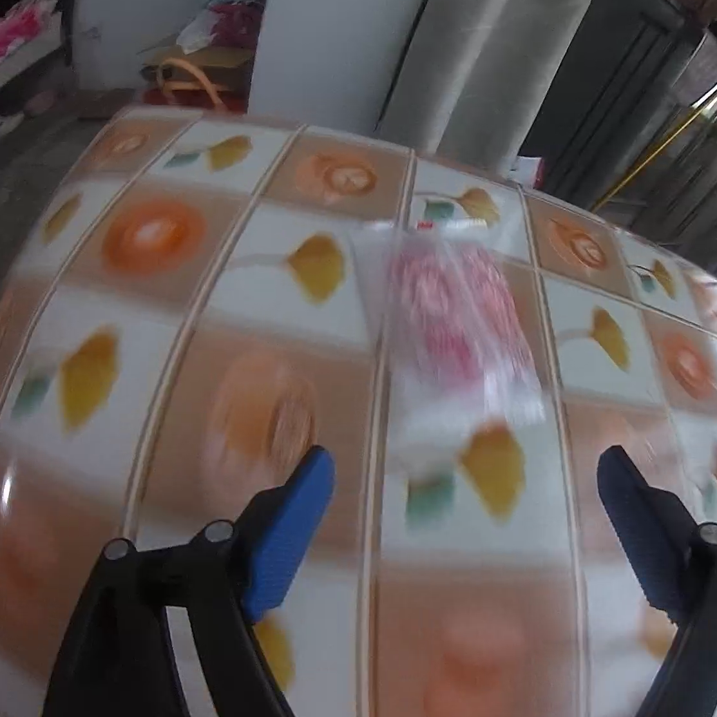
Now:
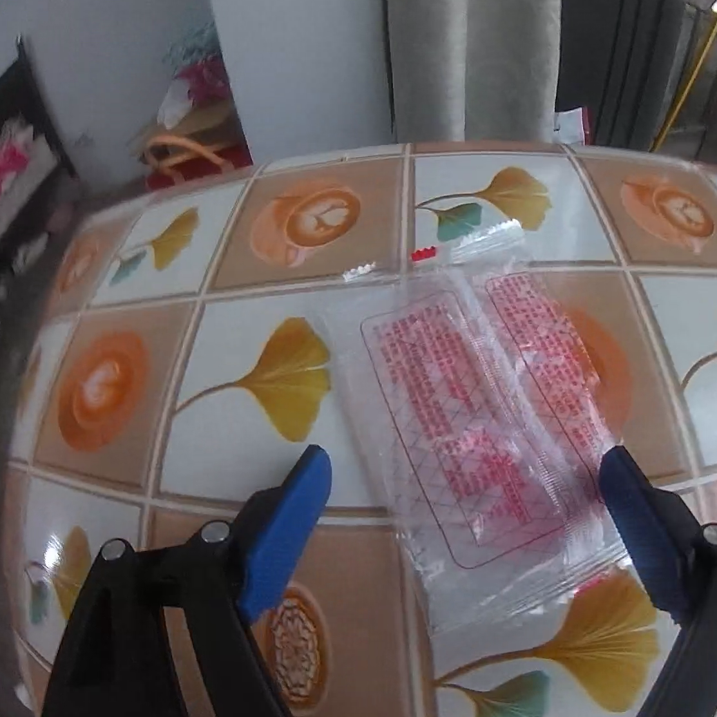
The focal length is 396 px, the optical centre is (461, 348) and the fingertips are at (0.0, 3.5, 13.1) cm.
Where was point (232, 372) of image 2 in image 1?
[275, 253]
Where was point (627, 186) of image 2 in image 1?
[552, 222]
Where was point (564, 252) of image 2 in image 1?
[499, 249]
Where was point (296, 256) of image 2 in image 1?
[329, 196]
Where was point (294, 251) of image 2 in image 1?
[328, 193]
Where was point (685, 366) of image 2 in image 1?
[559, 331]
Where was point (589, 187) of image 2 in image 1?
[526, 215]
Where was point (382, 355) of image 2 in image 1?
[388, 269]
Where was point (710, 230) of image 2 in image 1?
[602, 266]
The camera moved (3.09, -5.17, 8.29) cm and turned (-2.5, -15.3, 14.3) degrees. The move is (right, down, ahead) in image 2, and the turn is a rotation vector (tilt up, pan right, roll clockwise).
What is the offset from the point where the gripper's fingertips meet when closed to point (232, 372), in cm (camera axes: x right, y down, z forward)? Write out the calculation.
In image 1: (275, 253)
Lens distortion: large, but it has little effect on this depth
With the camera's turn undone = (275, 253) rotated by (2.5, 15.3, -14.3) degrees = (372, 277)
Disparity in x = 372 − 232 = 140 px
Pixels from centre = 372 − 461 = -89 px
Depth = (focal length × move right − pixels from centre × move ahead) ÷ disparity = (396 × 3.09 − (-89) × 8.29) ÷ 140 = (1223.64 − (-737.81)) ÷ 140 = 1961.45 ÷ 140 = 14.0 cm
Right of the camera ≈ -9.2 cm
Down from the camera ≈ 0.9 cm
From the fingertips = (right, down, depth) − fingertips = (-9.2, 0.9, 14.0) − (0.0, 3.5, 13.1) = (-9.2, -2.6, 0.9) cm
Between the fingers? no
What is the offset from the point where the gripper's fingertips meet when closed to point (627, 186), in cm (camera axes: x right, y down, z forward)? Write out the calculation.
In image 1: (552, 222)
Lens distortion: too large to triangulate
Depth ≈ 20.4 cm
Right of the camera ≈ 9.8 cm
Down from the camera ≈ -9.6 cm
From the fingertips = (right, down, depth) − fingertips = (9.8, -9.6, 20.4) − (0.0, 3.5, 13.1) = (9.8, -13.1, 7.3) cm
Between the fingers? no
